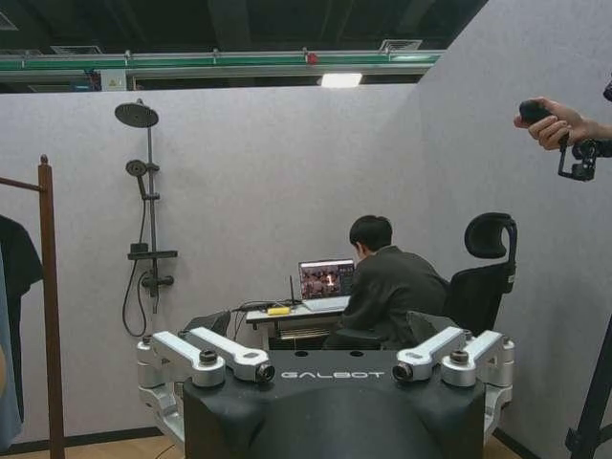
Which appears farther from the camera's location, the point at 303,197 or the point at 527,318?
the point at 303,197

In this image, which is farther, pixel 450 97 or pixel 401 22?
pixel 401 22

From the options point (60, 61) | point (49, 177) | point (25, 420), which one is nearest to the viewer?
point (49, 177)

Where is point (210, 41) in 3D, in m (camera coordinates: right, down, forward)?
(-1.186, -2.469, 4.829)

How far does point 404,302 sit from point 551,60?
1.102 metres

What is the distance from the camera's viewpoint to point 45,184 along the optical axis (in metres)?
1.553

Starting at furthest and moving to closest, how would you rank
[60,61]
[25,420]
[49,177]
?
1. [60,61]
2. [25,420]
3. [49,177]

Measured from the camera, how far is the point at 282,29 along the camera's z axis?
4667mm

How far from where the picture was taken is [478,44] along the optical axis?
188.7 cm

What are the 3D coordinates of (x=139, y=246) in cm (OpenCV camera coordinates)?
(-97.3, 8.6, 222.6)

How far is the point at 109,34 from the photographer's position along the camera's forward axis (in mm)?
4541

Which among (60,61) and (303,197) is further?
(60,61)

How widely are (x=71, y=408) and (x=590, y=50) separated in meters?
3.062

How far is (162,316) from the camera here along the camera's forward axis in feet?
7.611

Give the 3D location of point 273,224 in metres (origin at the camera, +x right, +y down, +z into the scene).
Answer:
(-0.184, -0.049, 2.435)

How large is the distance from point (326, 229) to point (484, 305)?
1.322 meters

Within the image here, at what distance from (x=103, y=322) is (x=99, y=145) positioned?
1.107 meters

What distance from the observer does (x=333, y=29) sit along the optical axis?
15.481ft

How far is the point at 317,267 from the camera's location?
225.6 centimetres

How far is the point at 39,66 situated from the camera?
12.728 feet

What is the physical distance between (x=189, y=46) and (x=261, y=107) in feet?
10.200

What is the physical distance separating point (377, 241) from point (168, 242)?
1.337m

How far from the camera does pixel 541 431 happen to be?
1618 millimetres
